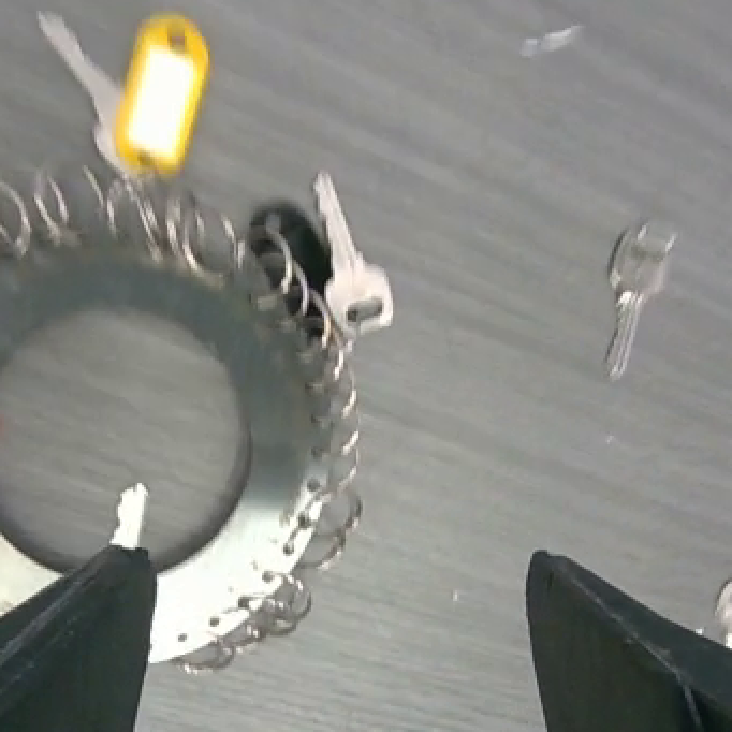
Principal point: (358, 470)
camera frame (x right, y down, z forward): where is the silver key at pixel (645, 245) relative to the fingertip point, in cm? [11.2, -10.3, 16.8]
Assuming camera axes x right, y down, z forward, what's the position vector of the yellow key tag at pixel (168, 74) with respect to the gripper fingertips, in cm? [-5.4, -13.9, 10.5]
